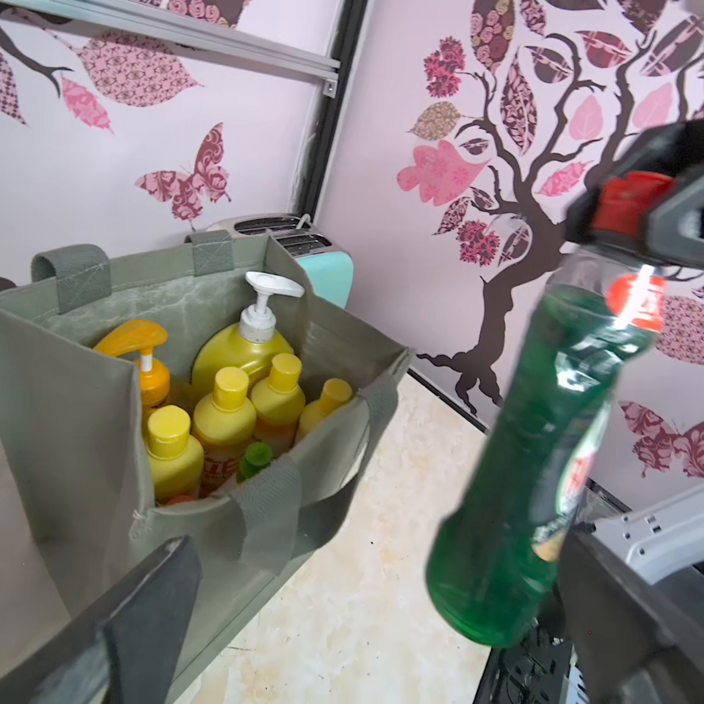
<question>Suppose a lens blur is added that grows stronger with distance from the camera. Which of the big yellow white-pump bottle located at (247,348) or the green Fairy bottle located at (523,488) would be less blurred?</question>
<answer>The green Fairy bottle</answer>
<question>Towing the green Fairy bottle located at (523,488) and the big yellow white-pump bottle located at (247,348) away from the lens together, is the big yellow white-pump bottle located at (247,348) the trailing one?</question>
<answer>No</answer>
<question>If the image's left-right axis were kept as is, which side of the big yellow white-pump bottle located at (247,348) would the green Fairy bottle located at (523,488) be on: left or right?</question>
<answer>Right</answer>
<question>Hit the green Fairy bottle located at (523,488) from its right side, as seen in the image: would it move toward the picture's middle?</question>
<answer>Yes</answer>
